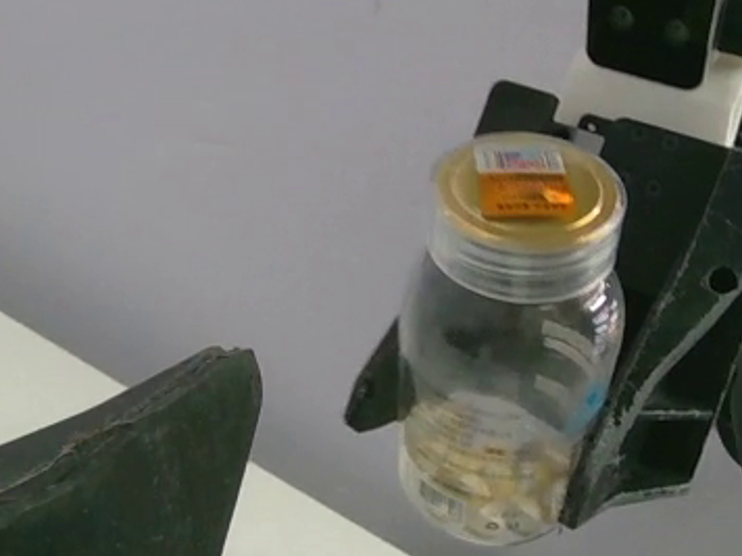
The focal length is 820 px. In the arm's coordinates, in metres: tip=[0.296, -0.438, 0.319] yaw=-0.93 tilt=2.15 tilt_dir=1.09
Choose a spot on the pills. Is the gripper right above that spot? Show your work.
Pills: at (488, 475)
Spot straight below the gripper: below the image
Gap right in the image ≈ 0.019 m
Gap up in the image ≈ 0.030 m
Image right, in the arm's axes = (cos(yaw), sin(yaw)) = (cos(-0.93), sin(-0.93)) = (0.598, -0.802)
Image up, in the arm's axes = (-sin(yaw), cos(yaw)) = (0.802, 0.598)
Move = gap right × image right + gap up × image up = 0.019 × (0.598, -0.802) + 0.030 × (0.802, 0.598) = (0.035, 0.003) m
Target = tip + move = (0.296, -0.438) + (0.035, 0.003) = (0.331, -0.435) m
Distance to move = √(0.035² + 0.003²) = 0.035 m
Lined up (within 0.02 m)? 0.035 ≥ 0.02, so no
